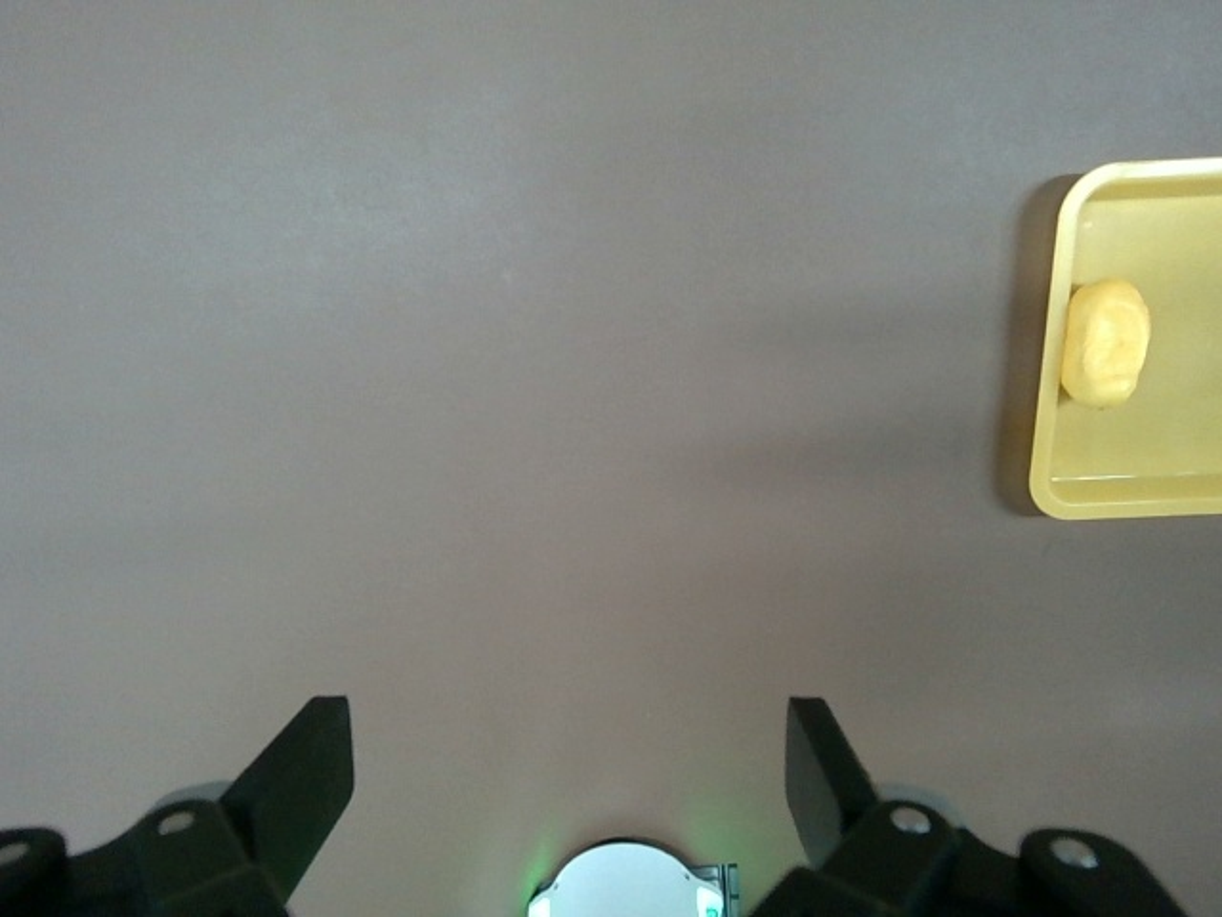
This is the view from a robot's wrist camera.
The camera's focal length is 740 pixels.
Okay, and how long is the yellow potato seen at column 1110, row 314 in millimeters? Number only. 89
